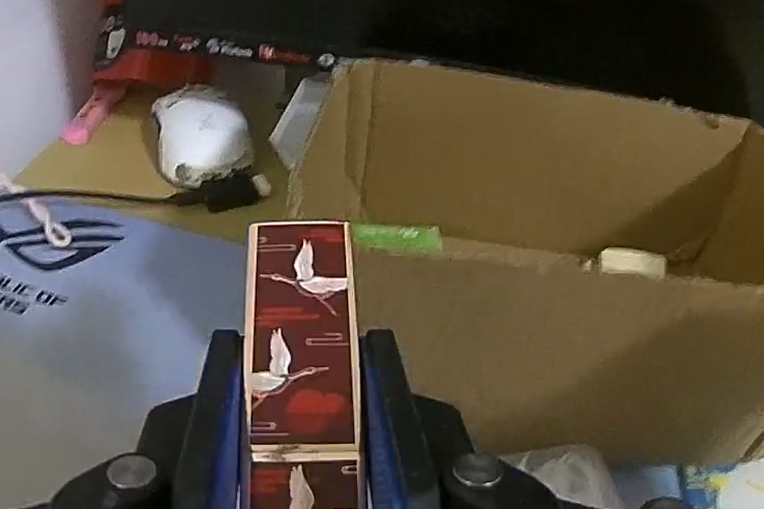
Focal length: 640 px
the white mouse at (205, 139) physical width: 6.1 cm
